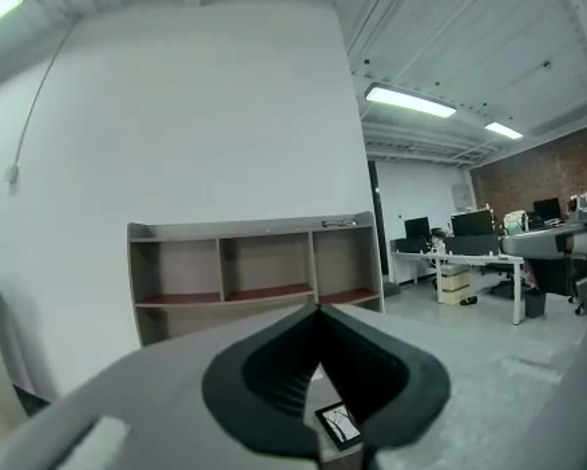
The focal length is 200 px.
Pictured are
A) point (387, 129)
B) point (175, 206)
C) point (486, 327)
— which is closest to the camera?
point (175, 206)

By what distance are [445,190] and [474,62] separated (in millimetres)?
3269

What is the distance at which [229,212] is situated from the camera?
0.759 metres

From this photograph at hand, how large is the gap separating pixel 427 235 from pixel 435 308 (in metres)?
1.107

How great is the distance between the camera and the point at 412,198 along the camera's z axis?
12.037 feet

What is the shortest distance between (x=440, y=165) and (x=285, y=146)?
15.834 ft

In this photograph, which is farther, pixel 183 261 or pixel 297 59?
pixel 297 59

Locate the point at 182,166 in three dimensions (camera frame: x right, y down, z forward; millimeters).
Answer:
(-450, -260, 730)

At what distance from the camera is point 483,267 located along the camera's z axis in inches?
124.92

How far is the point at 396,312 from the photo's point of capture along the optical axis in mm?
2566

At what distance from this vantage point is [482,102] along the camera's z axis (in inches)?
69.52

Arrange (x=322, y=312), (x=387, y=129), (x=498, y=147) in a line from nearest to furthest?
(x=322, y=312) < (x=387, y=129) < (x=498, y=147)

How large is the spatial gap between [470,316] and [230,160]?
2922mm

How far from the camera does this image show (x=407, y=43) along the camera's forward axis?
3.775ft

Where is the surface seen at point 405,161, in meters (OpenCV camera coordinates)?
(2.388, -1.526, 3.682)

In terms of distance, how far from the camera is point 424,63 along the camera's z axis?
135.4cm

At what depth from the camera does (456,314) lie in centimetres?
204.1

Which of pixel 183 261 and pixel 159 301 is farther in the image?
pixel 183 261

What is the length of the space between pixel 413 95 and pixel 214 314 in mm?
2226

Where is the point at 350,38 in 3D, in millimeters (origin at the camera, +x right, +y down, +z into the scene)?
(459, -1667, 1182)

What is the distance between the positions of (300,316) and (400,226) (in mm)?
4056

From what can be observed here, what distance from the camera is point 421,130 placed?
264.2cm
